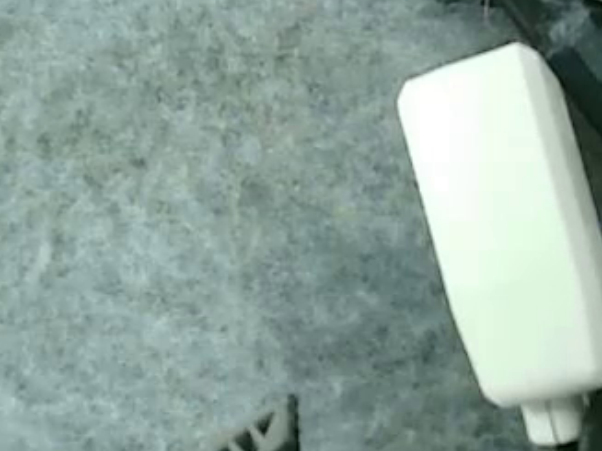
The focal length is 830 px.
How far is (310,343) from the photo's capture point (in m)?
0.144

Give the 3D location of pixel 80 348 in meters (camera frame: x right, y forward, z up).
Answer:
(-0.039, 0.151, -0.022)

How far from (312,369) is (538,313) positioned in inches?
1.87

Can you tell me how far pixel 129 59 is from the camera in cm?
15.6

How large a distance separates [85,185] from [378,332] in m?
0.059

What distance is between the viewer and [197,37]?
0.507 ft

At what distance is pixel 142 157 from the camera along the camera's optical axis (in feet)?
0.504

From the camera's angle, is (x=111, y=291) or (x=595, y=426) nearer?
(x=595, y=426)

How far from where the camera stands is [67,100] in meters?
0.157

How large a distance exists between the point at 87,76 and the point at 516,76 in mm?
80

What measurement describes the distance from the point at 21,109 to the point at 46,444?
0.060 meters

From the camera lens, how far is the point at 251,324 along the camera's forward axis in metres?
0.147

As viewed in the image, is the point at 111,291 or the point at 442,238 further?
the point at 111,291

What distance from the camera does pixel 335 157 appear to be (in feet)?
0.485

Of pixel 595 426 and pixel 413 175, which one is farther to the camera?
pixel 413 175

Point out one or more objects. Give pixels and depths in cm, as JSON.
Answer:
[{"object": "white adapter", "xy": [510, 245], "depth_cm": 11.3}]

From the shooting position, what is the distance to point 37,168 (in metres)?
0.157

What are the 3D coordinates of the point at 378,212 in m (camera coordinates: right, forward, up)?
(0.014, 0.145, 0.002)
